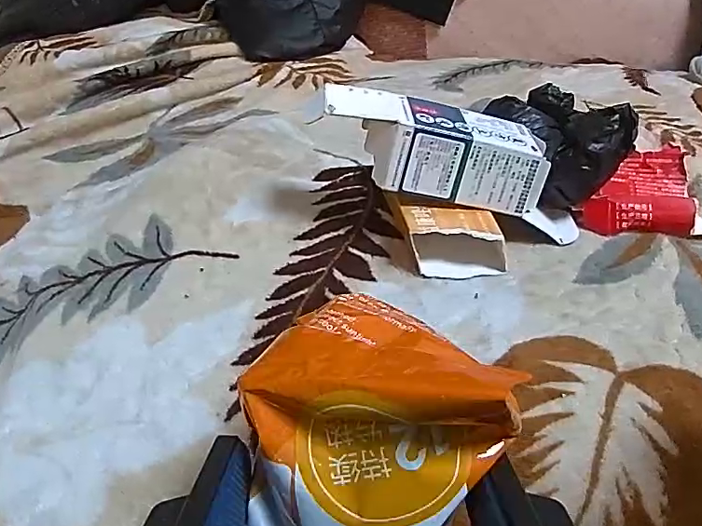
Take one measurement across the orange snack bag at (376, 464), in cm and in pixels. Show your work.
Actual size ≈ 4.6 cm
Edges: (239, 395), (457, 506)
Size in the image = √((457 - 239)² + (506 - 395)²) = 245 px
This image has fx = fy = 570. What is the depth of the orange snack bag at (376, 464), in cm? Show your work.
Distance from the camera = focal length × actual size / size in the image = 570 × 4.6 / 245 = 10.7 cm
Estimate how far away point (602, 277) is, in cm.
27.2
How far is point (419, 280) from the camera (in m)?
0.27
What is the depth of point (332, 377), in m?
0.10
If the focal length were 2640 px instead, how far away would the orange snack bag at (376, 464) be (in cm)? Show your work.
Distance from the camera = focal length × actual size / size in the image = 2640 × 4.6 / 245 = 49.6 cm
